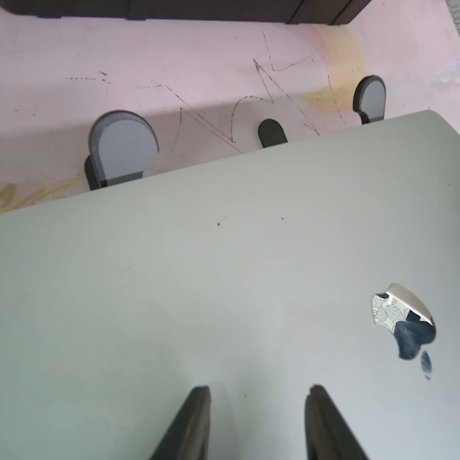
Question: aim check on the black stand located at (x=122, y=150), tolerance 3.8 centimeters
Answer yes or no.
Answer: no

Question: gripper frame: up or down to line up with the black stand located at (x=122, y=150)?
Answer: up

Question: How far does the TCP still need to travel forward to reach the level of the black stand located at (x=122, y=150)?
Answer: ~7.6 centimeters

